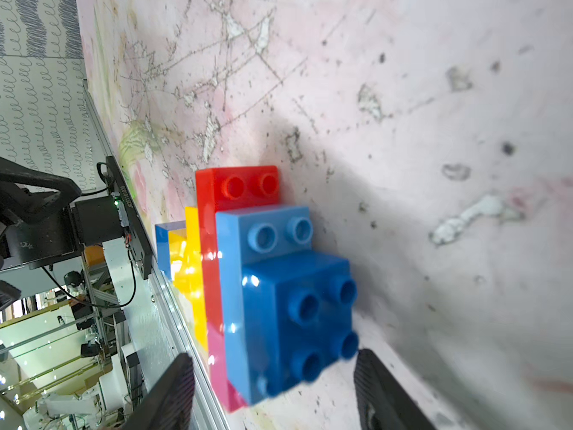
Question: Camera distance of point (x=307, y=269)?
Answer: 9.0 cm

Question: Tell me: point (x=187, y=192) or point (x=235, y=314), which is nearer the camera?
Answer: point (x=235, y=314)

Question: Tell me how far into the scene point (x=151, y=137) sits, measured from the camera.
Answer: 26.6 cm

Question: Tell me how far it is between point (x=348, y=135) and point (x=409, y=111).
Answer: 2.1 cm

Question: In this picture, how far from the camera is point (x=348, y=135)?
Answer: 9.7 cm

Question: how far away is point (x=409, y=111) from the camera in this shot
Answer: 8.0 cm

Question: Please estimate how far point (x=187, y=192) lies from point (x=151, y=137).
Answer: 8.3 cm

